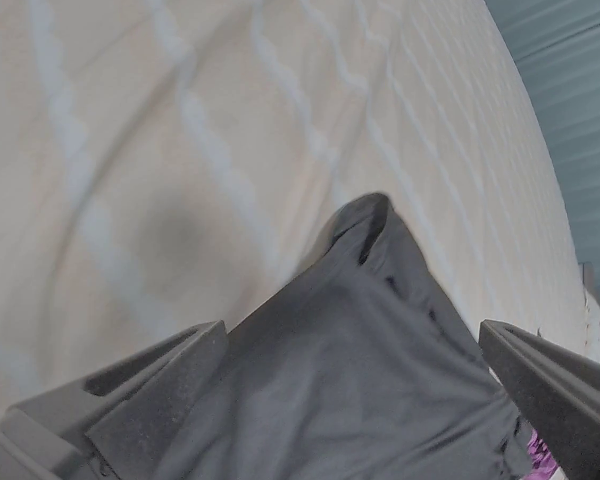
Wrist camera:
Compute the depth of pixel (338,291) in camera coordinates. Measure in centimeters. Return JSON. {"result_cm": 18.4}
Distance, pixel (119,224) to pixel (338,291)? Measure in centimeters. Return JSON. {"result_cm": 13.4}
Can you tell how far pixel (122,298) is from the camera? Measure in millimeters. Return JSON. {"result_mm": 129}
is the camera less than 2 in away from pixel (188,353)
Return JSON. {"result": false}
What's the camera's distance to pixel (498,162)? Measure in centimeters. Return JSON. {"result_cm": 40.2}
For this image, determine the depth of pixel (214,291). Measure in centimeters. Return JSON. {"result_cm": 15.3}
